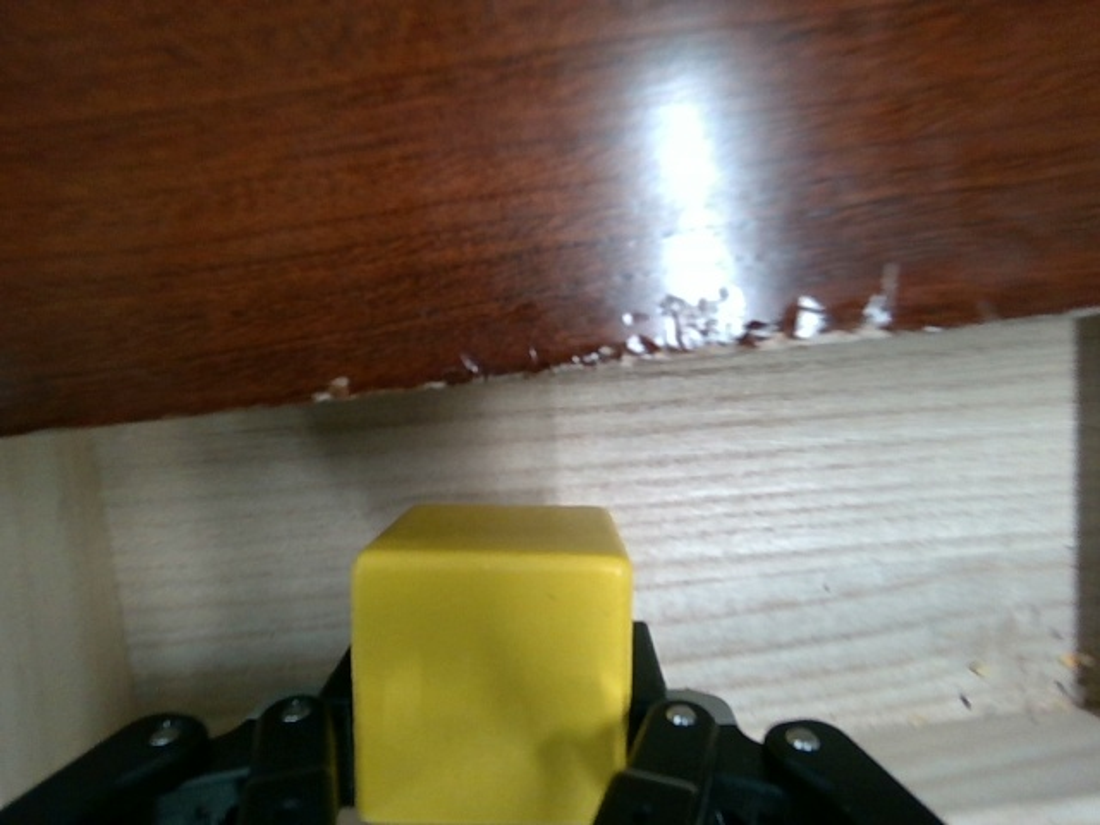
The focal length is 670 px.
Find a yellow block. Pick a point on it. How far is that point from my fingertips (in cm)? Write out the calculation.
Where the fingertips would meet: at (510, 657), depth ≈ 16.4 cm
Yellow block: at (490, 611), depth ≈ 11.3 cm
Ahead = object depth - fingertip depth = 11.3 - 16.4 = -5.1 cm
Right of the fingertips ≈ 0.0 cm
Down from the fingertips ≈ -2.6 cm
Straight-line distance = √(ahead² + right² + down²) = √((-5.1)² + 0.0² + (-2.6)²) = 5.7 cm
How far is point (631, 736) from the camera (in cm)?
11.8
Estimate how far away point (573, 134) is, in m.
0.107
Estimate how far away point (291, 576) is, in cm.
19.5
